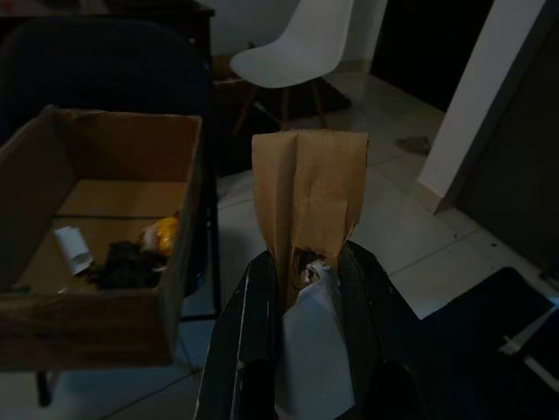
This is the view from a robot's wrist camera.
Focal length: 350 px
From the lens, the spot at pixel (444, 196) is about 1.367 m away.
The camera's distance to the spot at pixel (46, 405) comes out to 0.808 m.
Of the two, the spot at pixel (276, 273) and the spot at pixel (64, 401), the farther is the spot at pixel (64, 401).
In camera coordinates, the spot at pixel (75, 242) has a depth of 0.624 m.
